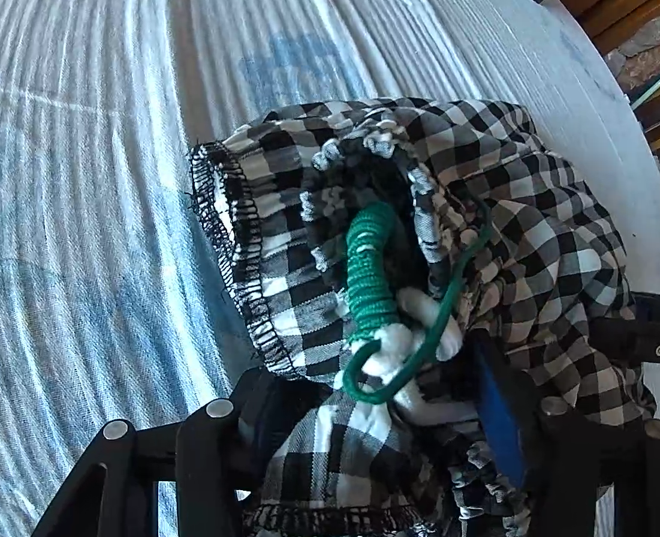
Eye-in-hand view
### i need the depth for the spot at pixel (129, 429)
2.9 inches

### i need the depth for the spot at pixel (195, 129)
5.4 inches

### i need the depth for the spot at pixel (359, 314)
3.3 inches

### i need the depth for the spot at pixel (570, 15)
18.4 inches

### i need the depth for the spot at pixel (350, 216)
3.7 inches

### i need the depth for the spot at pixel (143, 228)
4.8 inches

